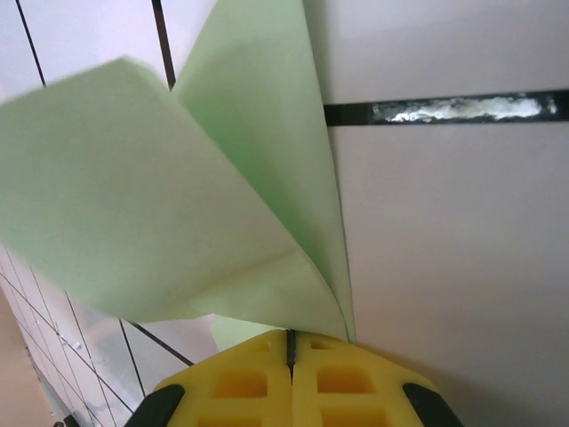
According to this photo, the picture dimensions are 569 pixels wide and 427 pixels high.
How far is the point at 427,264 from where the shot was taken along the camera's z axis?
6.2cm

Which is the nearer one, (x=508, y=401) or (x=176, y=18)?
(x=508, y=401)

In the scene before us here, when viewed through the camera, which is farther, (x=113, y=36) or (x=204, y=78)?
(x=113, y=36)

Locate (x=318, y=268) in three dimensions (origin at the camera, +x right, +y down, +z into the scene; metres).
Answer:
(0.008, 0.011, 0.078)

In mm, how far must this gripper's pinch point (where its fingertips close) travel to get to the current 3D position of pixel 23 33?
169

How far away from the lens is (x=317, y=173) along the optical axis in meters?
0.069

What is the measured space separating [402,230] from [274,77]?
37 mm

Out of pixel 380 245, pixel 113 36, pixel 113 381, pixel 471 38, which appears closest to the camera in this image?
pixel 471 38

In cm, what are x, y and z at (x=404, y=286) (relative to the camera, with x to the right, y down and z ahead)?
(2.3, 1.3, 6.6)

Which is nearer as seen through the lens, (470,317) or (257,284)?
(470,317)

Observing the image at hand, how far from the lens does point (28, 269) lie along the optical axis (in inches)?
13.56

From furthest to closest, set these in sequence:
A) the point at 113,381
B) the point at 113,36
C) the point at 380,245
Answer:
the point at 113,381
the point at 113,36
the point at 380,245

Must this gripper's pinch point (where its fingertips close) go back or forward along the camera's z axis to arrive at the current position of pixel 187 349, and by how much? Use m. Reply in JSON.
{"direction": "forward", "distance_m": 0.052}

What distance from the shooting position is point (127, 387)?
237 mm

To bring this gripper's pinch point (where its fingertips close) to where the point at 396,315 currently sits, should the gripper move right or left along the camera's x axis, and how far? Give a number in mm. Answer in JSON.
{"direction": "right", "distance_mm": 20}

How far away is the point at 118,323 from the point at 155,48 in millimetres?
162

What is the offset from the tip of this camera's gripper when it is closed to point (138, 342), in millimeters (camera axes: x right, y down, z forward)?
(-80, 33, 94)

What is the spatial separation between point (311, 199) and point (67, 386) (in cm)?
51.2

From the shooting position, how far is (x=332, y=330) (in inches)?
3.21

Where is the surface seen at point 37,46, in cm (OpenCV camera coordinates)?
(-10.1, -7.0, 14.3)

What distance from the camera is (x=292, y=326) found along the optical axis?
0.087 metres

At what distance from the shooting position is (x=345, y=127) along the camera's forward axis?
63 millimetres

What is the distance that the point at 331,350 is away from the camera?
0.075 metres

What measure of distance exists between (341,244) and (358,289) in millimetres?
11

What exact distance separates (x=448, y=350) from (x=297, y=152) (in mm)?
47

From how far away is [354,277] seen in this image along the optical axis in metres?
0.074

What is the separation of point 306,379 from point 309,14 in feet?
0.214
